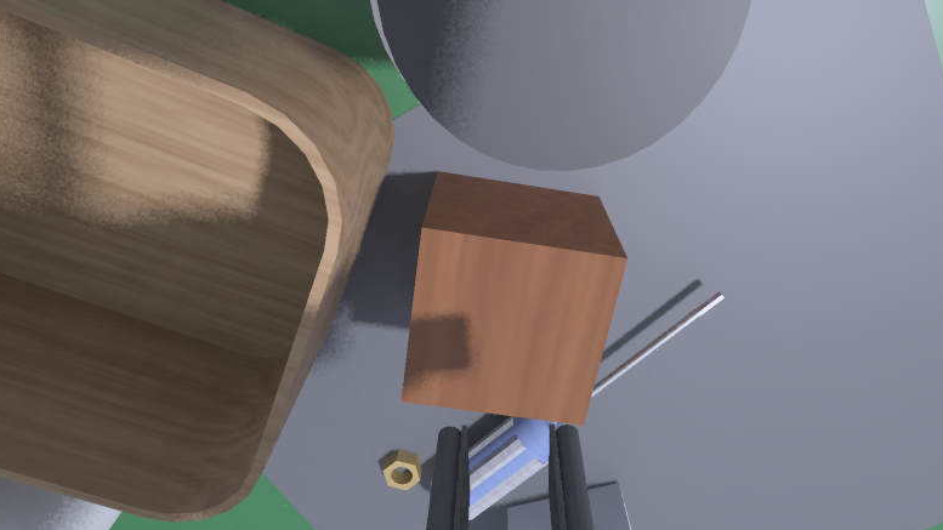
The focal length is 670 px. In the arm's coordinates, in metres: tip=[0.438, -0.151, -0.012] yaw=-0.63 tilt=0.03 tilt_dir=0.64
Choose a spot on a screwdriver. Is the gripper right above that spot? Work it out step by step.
Screwdriver: at (530, 437)
Where the gripper would land: (505, 337)
Error right in the image ≈ 0.009 m
Error up in the image ≈ -0.059 m
Image right, in the arm's axes = (cos(yaw), sin(yaw)) = (cos(-0.63), sin(-0.63)) = (0.808, -0.589)
Image up, in the arm's axes = (-sin(yaw), cos(yaw)) = (0.589, 0.808)
Move = error right × image right + error up × image up = 0.009 × (0.808, -0.589) + (-0.059) × (0.589, 0.808) = (-0.027, -0.053) m
Goal = tip + move = (0.438, -0.151) + (-0.027, -0.053) = (0.411, -0.204) m
Length of the move = √((-0.027)² + (-0.053)²) = 0.059 m
Lined up (within 0.02 m)? 0.059 ≥ 0.02, so no
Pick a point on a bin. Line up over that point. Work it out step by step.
Bin: at (164, 241)
Where the gripper would land: (505, 337)
Error right in the image ≈ -0.111 m
Error up in the image ≈ 0.009 m
Image right, in the arm's axes = (cos(yaw), sin(yaw)) = (cos(-0.63), sin(-0.63)) = (0.808, -0.589)
Image up, in the arm's axes = (-sin(yaw), cos(yaw)) = (0.589, 0.808)
Move = error right × image right + error up × image up = -0.111 × (0.808, -0.589) + 0.009 × (0.589, 0.808) = (-0.084, 0.073) m
Goal = tip + move = (0.438, -0.151) + (-0.084, 0.073) = (0.354, -0.078) m
Length of the move = √((-0.084)² + 0.073²) = 0.111 m
Already lined up (within 0.02 m)? 0.111 ≥ 0.02, so no
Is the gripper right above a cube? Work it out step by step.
Cube: at (511, 300)
Where the gripper would land: (505, 337)
Error right in the image ≈ 0.001 m
Error up in the image ≈ 0.011 m
Image right, in the arm's axes = (cos(yaw), sin(yaw)) = (cos(-0.63), sin(-0.63)) = (0.808, -0.589)
Image up, in the arm's axes = (-sin(yaw), cos(yaw)) = (0.589, 0.808)
Move = error right × image right + error up × image up = 0.001 × (0.808, -0.589) + 0.011 × (0.589, 0.808) = (0.007, 0.008) m
Goal = tip + move = (0.438, -0.151) + (0.007, 0.008) = (0.445, -0.143) m
Length of the move = √(0.007² + 0.008²) = 0.011 m
Lined up (within 0.02 m)? 0.011 < 0.02, so yes
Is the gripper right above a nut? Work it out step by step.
Nut: at (402, 477)
Where the gripper would land: (505, 337)
Error right in the image ≈ -0.041 m
Error up in the image ≈ -0.090 m
Image right, in the arm's axes = (cos(yaw), sin(yaw)) = (cos(-0.63), sin(-0.63)) = (0.808, -0.589)
Image up, in the arm's axes = (-sin(yaw), cos(yaw)) = (0.589, 0.808)
Move = error right × image right + error up × image up = -0.041 × (0.808, -0.589) + (-0.090) × (0.589, 0.808) = (-0.086, -0.049) m
Goal = tip + move = (0.438, -0.151) + (-0.086, -0.049) = (0.352, -0.200) m
Length of the move = √((-0.086)² + (-0.049)²) = 0.099 m
Lined up (within 0.02 m)? 0.099 ≥ 0.02, so no
